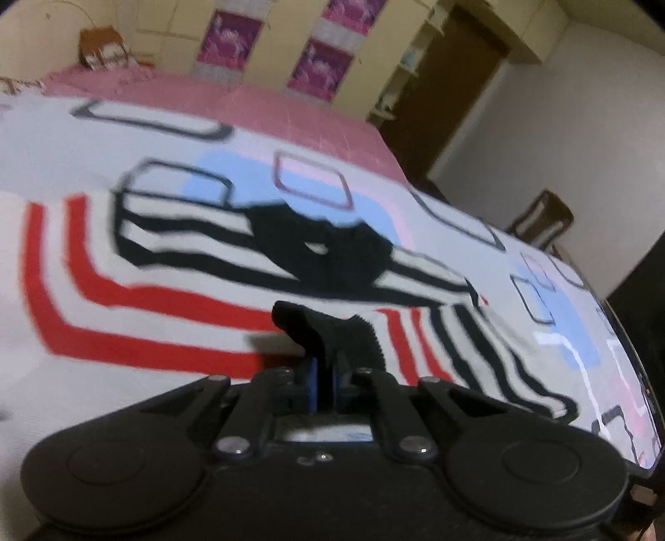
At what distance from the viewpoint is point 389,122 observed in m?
2.72

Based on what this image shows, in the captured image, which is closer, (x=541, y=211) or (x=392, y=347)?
(x=392, y=347)

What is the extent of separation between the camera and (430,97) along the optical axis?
2.56 m

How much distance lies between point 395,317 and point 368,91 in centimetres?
249.8

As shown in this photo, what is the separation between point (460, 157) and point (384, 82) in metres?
1.30

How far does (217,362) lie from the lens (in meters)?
0.17

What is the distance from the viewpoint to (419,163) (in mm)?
3144

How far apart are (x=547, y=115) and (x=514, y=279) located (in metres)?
2.63

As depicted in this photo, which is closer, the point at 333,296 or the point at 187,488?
the point at 187,488

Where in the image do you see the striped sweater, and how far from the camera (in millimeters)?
(145, 283), 178 millimeters

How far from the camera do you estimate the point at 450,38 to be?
6.848 ft

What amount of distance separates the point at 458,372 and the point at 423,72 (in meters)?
3.08

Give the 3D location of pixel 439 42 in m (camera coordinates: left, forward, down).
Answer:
(-1.047, 2.115, -2.287)

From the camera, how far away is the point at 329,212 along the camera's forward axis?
13.77 inches

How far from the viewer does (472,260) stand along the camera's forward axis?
452 millimetres

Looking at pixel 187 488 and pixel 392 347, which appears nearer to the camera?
pixel 187 488

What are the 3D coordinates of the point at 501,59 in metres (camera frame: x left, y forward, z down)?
(-1.842, 2.245, -2.388)

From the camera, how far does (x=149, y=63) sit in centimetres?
152.9
